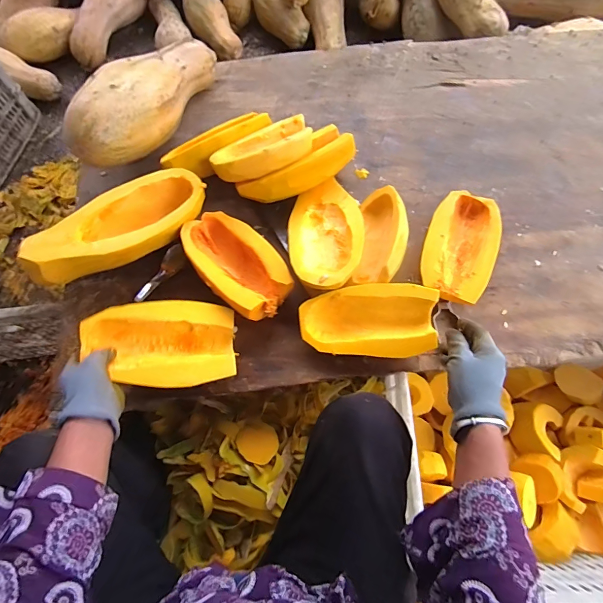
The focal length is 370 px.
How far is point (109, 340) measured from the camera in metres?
0.536

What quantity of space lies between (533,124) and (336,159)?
1.339ft

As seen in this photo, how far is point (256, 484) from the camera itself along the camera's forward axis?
599 millimetres

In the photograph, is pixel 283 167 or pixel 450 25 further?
pixel 450 25

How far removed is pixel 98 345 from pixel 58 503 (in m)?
0.219

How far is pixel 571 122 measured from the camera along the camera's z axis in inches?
27.88

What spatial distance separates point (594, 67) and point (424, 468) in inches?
35.17

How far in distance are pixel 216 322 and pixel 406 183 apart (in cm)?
42.8

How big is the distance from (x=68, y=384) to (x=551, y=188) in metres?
0.835

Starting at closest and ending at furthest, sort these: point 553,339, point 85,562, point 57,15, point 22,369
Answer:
point 85,562, point 553,339, point 22,369, point 57,15

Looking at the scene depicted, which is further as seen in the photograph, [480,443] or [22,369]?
[22,369]

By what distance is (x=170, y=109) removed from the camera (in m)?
0.675

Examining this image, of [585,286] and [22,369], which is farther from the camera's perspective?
[22,369]

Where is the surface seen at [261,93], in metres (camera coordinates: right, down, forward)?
(-0.087, -0.451, 0.797)

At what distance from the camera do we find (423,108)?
0.746 metres

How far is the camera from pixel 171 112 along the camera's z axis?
678 mm

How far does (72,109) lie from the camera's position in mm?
584

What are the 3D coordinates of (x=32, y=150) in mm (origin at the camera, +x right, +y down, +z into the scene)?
(-860, -483, 1177)

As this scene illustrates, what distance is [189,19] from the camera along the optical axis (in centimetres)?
117.6

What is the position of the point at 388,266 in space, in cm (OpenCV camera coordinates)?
(12.7, -5.1, 53.7)

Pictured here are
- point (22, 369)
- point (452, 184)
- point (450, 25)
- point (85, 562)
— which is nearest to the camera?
point (85, 562)

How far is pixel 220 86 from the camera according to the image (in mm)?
791

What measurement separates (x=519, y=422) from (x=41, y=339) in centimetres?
97.0
